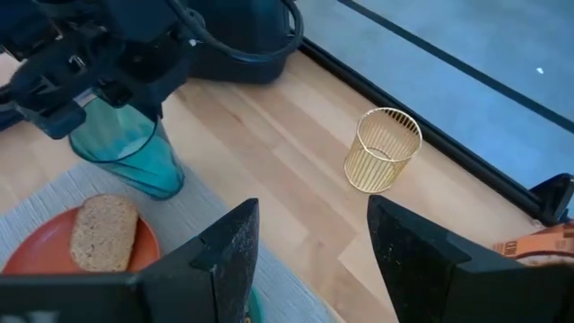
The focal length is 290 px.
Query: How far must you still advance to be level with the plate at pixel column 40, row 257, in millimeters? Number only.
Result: 214
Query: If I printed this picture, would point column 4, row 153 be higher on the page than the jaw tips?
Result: yes
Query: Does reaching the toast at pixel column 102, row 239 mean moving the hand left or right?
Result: left
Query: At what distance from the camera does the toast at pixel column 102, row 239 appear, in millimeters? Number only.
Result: 376
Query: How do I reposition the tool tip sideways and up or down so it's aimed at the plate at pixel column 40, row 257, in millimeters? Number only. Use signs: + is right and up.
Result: (-333, -196)
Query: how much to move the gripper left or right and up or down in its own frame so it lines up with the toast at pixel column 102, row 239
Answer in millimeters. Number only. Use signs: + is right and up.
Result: (-249, -172)
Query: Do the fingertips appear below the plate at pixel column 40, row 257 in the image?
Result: no
